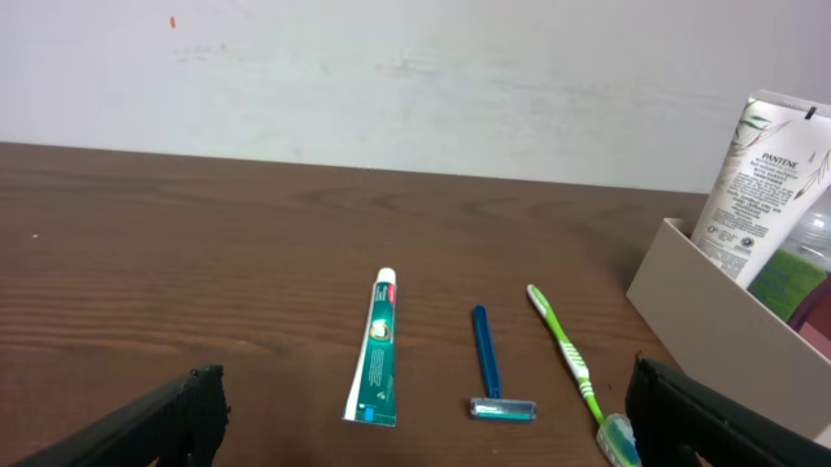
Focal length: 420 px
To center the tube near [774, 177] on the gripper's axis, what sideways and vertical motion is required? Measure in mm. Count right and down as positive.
(+254, +22)
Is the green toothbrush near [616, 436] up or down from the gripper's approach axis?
down
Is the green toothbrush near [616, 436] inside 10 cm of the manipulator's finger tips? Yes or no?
no
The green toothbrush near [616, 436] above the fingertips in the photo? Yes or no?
no
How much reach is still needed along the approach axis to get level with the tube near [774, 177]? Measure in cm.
21.5
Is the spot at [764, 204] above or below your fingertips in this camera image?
above
